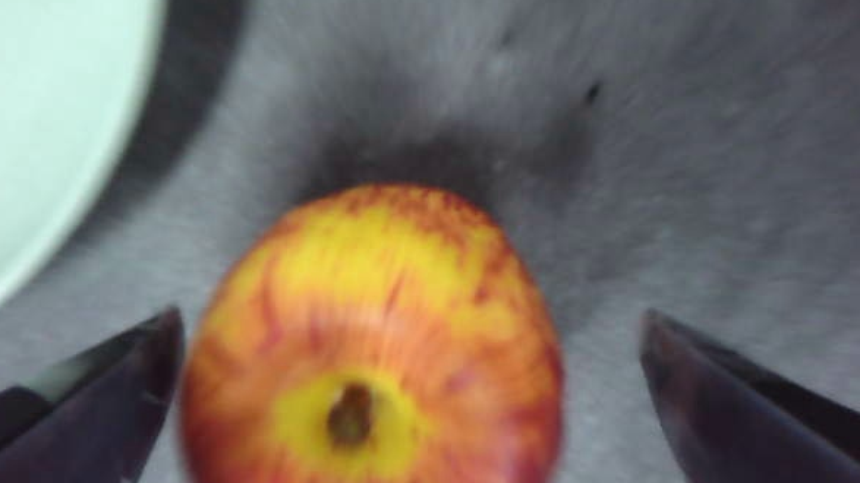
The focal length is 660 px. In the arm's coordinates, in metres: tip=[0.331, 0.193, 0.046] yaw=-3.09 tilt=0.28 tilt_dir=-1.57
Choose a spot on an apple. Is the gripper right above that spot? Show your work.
Apple: at (371, 363)
Where the gripper would land: (415, 327)
Gap right in the image ≈ -0.008 m
Gap up in the image ≈ 0.003 m
Image right, in the arm's axes = (cos(yaw), sin(yaw)) = (cos(-3.09), sin(-3.09)) = (-0.999, -0.052)
Image up, in the arm's axes = (-sin(yaw), cos(yaw)) = (0.052, -0.999)
Move = gap right × image right + gap up × image up = -0.008 × (-0.999, -0.052) + 0.003 × (0.052, -0.999) = (0.008, -0.003) m
Goal = tip + move = (0.331, 0.193) + (0.008, -0.003) = (0.339, 0.190) m
Distance to move = √(0.008² + (-0.003)²) = 0.009 m
Lined up (within 0.02 m)? 0.009 < 0.02, so yes
